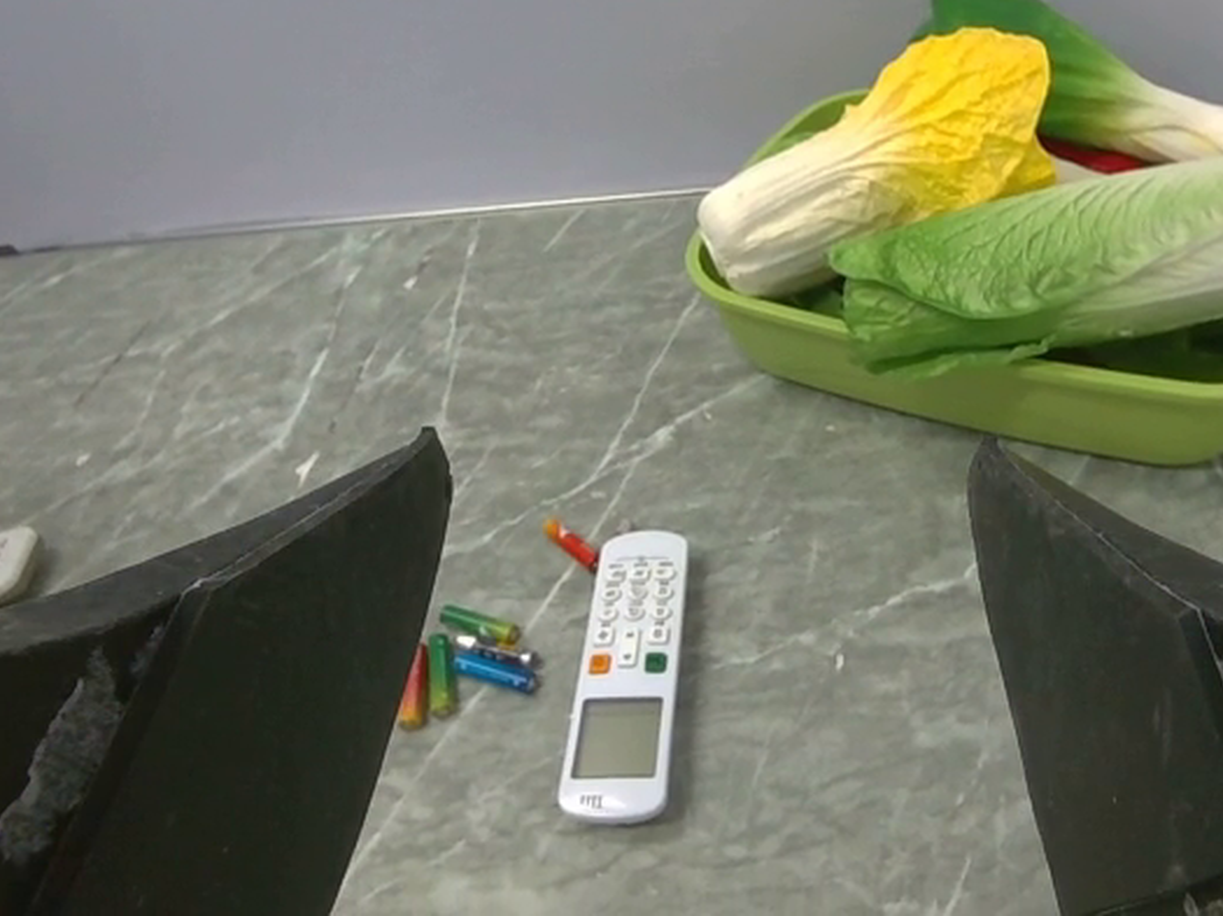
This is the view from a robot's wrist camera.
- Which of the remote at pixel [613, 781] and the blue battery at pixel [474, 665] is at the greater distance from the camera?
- Of the remote at pixel [613, 781] and the blue battery at pixel [474, 665], the one farther from the camera is the blue battery.
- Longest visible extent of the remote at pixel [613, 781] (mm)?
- From one end to the other, the remote at pixel [613, 781] is roughly 142 millimeters.
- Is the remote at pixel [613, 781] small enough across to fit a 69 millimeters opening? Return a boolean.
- True
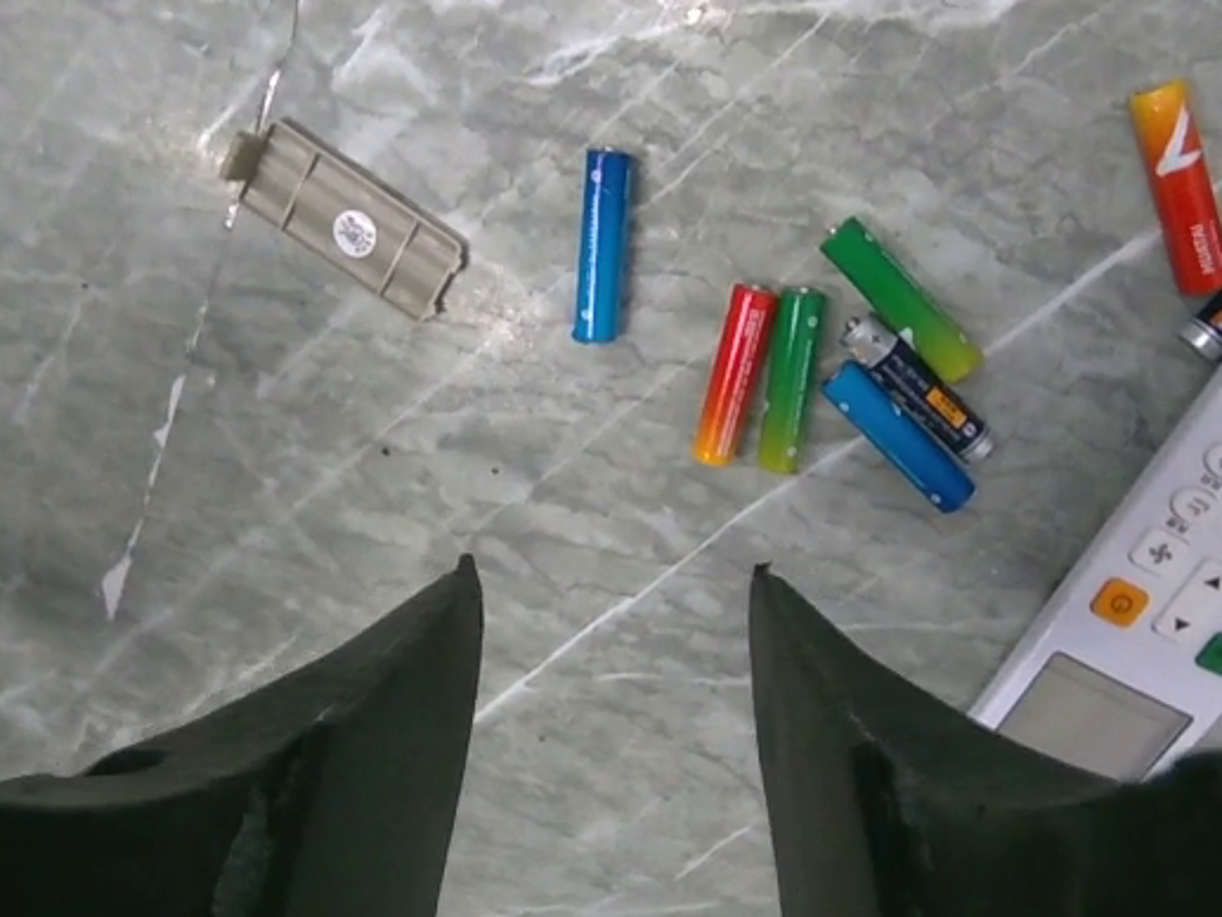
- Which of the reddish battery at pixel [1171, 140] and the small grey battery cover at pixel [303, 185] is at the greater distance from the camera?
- Of the reddish battery at pixel [1171, 140] and the small grey battery cover at pixel [303, 185], the one farther from the camera is the small grey battery cover.
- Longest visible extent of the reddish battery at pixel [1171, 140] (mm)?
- From one end to the other, the reddish battery at pixel [1171, 140] is roughly 43 millimeters.
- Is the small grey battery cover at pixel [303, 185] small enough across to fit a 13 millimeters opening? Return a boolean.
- False
